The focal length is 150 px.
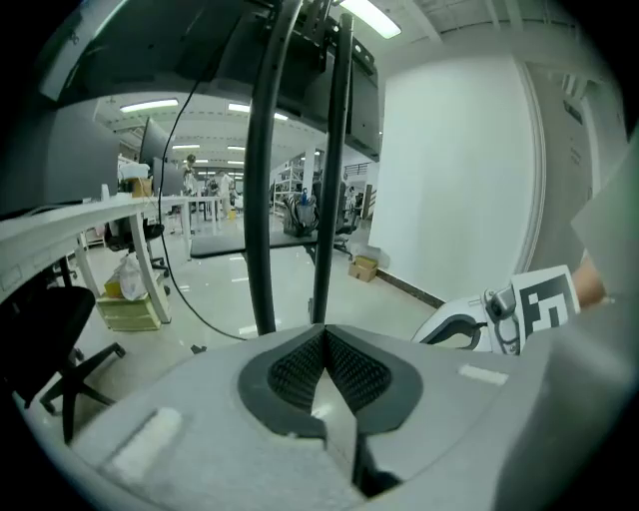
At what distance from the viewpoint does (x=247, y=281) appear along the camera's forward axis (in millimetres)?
1290

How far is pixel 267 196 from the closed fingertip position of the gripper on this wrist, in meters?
0.25

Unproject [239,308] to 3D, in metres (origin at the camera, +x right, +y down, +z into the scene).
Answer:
(-0.581, 0.395, 0.944)

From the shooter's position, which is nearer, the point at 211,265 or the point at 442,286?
the point at 442,286

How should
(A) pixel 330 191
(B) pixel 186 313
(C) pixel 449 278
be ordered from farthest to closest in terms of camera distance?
(C) pixel 449 278, (B) pixel 186 313, (A) pixel 330 191

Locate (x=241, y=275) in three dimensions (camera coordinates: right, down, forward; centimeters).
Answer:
(-79.2, 22.7, 136.3)

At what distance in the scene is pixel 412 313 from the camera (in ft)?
3.53

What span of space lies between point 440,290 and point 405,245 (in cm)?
52.2

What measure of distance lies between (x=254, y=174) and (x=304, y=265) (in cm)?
156.7

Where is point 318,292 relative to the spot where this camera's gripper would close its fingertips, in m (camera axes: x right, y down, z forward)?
(-0.021, 0.076, 0.364)

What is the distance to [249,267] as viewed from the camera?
290mm

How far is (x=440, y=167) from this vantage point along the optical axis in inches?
37.36

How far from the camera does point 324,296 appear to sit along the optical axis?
0.48 m

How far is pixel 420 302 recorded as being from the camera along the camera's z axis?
1.22 meters

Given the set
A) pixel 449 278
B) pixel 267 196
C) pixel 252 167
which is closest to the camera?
pixel 252 167

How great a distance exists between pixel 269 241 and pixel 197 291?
3.959ft

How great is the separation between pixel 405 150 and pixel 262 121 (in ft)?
4.99

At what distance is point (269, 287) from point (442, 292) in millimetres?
1389

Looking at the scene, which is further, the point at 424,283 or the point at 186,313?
the point at 424,283

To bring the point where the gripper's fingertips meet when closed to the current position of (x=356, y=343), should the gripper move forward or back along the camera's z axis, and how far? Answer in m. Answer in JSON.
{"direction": "back", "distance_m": 0.030}

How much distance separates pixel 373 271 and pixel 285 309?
1.02 m

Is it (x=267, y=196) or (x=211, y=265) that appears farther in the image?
(x=211, y=265)

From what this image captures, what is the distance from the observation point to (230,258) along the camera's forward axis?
168.6cm

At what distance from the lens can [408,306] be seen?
1163 millimetres

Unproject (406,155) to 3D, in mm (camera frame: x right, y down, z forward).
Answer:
(807, -931, 1172)

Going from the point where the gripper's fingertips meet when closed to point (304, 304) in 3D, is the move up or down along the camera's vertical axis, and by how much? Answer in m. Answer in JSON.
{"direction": "down", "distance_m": 0.343}

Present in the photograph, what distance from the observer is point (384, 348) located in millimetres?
68
